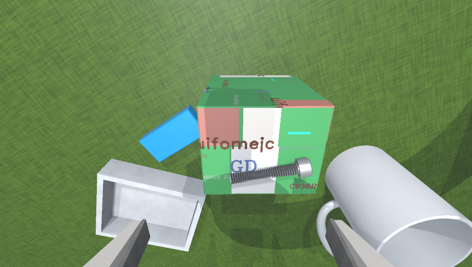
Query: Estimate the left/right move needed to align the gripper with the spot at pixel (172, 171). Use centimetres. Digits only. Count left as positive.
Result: 8.1
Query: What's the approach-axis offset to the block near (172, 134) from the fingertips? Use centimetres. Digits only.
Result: 13.7
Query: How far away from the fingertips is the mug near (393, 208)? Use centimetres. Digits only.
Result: 15.6
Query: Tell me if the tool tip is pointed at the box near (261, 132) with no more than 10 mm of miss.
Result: No
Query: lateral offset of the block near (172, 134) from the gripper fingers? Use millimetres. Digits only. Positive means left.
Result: 68
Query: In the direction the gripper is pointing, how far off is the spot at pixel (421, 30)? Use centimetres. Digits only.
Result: 15.5
